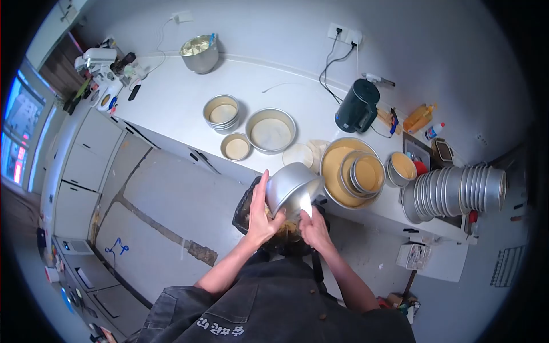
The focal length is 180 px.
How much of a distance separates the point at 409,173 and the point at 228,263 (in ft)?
2.891

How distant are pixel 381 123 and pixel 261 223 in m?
0.904

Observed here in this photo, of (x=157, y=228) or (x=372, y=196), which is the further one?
(x=157, y=228)

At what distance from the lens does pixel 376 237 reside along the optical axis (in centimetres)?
139.2

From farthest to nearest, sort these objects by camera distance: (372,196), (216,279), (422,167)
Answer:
(422,167) → (372,196) → (216,279)

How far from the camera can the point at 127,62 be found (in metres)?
1.121

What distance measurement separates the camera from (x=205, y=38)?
82.6 centimetres

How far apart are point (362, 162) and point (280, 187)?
49.2 cm

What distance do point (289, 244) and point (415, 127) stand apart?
1051mm

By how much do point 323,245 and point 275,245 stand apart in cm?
54.5

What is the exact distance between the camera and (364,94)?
0.615m

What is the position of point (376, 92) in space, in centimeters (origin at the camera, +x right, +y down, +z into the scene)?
(45.0, -31.4, 60.1)

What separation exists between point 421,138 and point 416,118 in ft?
0.735

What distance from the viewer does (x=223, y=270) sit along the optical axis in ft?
1.113

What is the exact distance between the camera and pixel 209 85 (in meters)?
1.051

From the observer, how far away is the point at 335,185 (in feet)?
2.429

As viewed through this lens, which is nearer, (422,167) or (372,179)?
(372,179)

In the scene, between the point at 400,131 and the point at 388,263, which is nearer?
the point at 400,131

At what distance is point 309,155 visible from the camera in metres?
0.758

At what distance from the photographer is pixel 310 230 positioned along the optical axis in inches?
17.10

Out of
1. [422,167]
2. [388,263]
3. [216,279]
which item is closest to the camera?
[216,279]

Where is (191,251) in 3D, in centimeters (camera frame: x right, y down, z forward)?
(-73.4, 79.5, 139.3)

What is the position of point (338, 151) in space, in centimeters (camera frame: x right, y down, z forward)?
(32.6, -7.1, 79.0)
